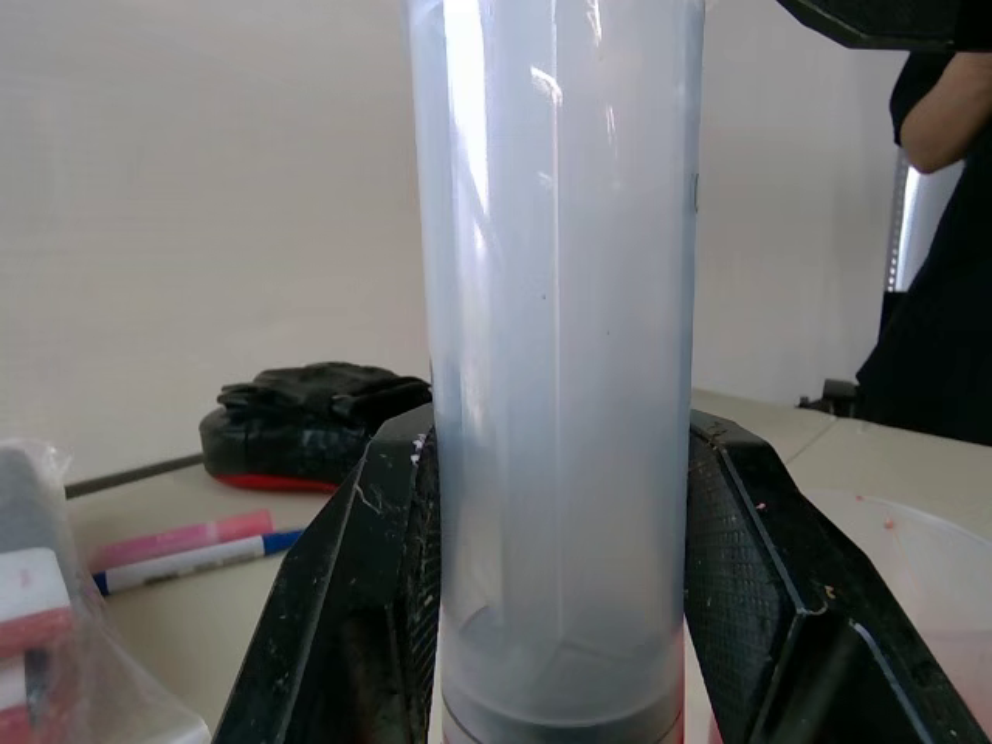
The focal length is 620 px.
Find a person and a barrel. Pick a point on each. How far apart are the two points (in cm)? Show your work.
Person: at (949, 234), depth ≈ 85.4 cm
Barrel: at (560, 388), depth ≈ 7.0 cm
Gap in the image plane ≈ 67.8 cm
Depth gap = 85.4 − 7.0 = 78.4 cm
Distance = √(gap in the image plane² + depth gap²) = √(67.8² + 78.4²) = 103.7 cm
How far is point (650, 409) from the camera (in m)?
0.073
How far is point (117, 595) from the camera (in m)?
0.347
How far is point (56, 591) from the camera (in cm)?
26.0
